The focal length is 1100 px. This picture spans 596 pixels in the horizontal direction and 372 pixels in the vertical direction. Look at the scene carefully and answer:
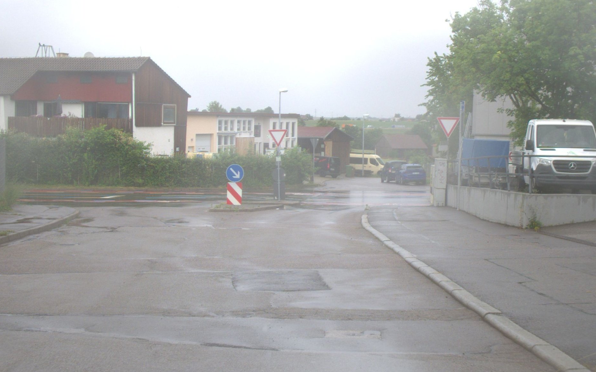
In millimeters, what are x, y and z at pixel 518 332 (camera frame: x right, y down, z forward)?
(1983, 1307, 9869)

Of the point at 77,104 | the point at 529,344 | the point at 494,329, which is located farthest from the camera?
the point at 77,104

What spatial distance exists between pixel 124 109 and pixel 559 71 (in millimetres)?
43072

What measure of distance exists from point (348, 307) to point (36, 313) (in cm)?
342

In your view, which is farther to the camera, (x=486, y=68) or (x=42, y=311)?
(x=486, y=68)

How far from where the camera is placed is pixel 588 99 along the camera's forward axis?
3821 cm

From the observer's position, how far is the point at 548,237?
22.0m

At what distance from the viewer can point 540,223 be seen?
2345 cm

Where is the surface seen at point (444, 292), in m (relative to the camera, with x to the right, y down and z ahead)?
(1.77, 1.29, 13.27)

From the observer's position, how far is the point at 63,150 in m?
66.0

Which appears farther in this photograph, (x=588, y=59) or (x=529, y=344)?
(x=588, y=59)

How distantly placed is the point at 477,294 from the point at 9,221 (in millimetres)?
16444

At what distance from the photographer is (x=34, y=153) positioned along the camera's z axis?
2582 inches

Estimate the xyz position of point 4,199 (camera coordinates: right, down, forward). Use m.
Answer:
(-8.27, 0.37, 30.88)

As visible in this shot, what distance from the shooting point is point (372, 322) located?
11198 mm

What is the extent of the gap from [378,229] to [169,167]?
4022 centimetres

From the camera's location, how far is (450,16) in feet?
128

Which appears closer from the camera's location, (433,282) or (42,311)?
(42,311)

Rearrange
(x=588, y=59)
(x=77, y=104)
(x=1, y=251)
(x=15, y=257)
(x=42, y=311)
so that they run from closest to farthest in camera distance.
(x=42, y=311)
(x=15, y=257)
(x=1, y=251)
(x=588, y=59)
(x=77, y=104)

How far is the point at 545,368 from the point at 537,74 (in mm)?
29633

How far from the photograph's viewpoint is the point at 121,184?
213ft

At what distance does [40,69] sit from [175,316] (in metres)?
67.2

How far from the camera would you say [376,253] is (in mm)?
19367
